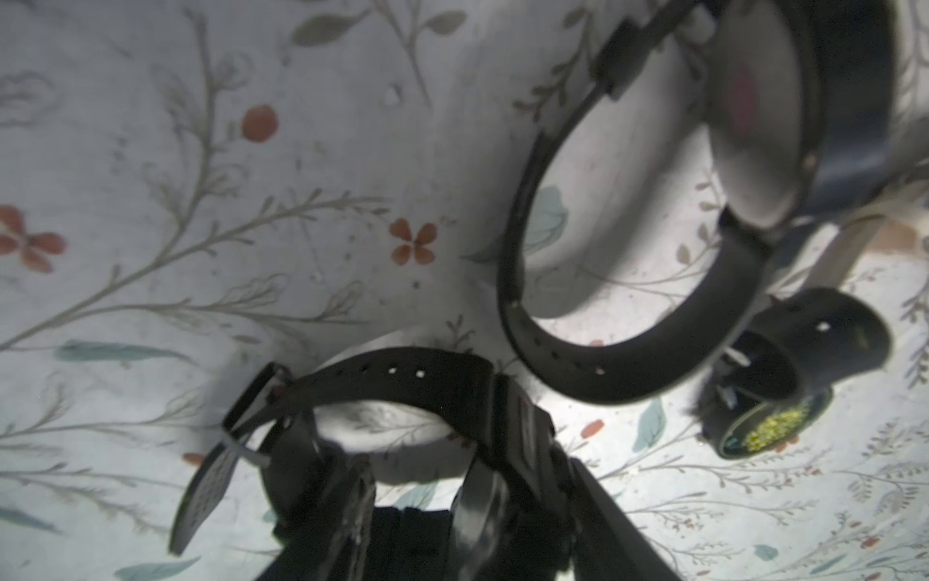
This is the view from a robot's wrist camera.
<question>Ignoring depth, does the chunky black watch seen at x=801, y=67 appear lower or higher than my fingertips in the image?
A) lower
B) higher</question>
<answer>B) higher</answer>
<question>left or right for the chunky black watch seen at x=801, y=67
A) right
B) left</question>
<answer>A) right</answer>
